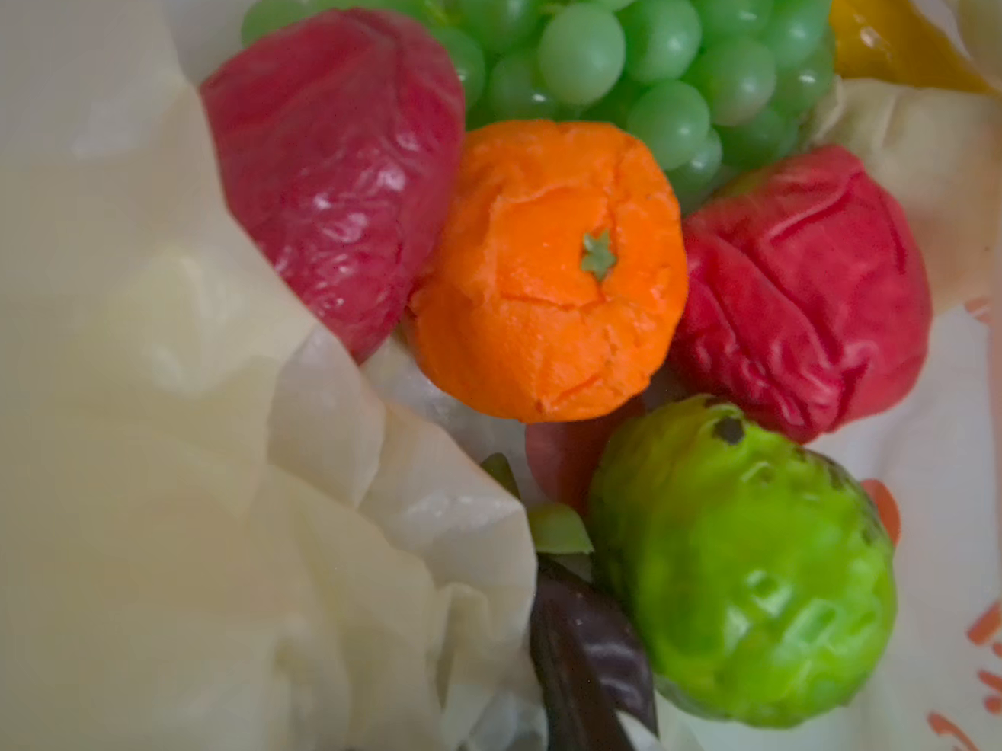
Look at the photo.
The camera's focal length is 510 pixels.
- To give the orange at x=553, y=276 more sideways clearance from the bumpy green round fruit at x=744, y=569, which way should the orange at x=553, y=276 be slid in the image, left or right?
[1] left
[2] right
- 1
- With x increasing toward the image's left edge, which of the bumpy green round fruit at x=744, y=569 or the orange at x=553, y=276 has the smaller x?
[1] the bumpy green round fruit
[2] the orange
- 1
